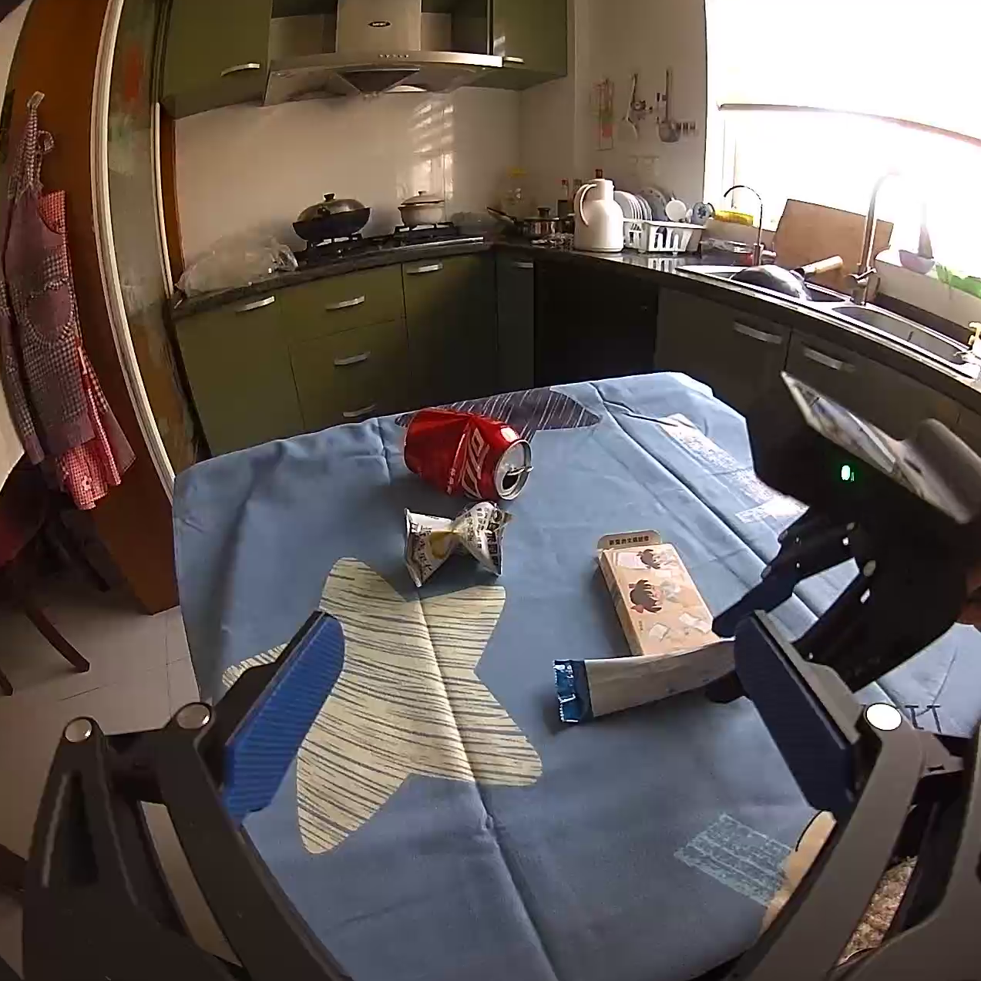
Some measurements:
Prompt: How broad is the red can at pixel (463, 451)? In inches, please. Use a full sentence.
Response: To fit around the red can at pixel (463, 451), the fingers should spread 2.8 inches.

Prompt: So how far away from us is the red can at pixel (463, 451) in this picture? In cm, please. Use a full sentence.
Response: The z-distance from the camera to the red can at pixel (463, 451) is 40.6 centimetres.

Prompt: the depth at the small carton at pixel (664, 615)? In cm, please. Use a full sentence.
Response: From the viewpoint of this photo, the small carton at pixel (664, 615) is 30.0 centimetres away.

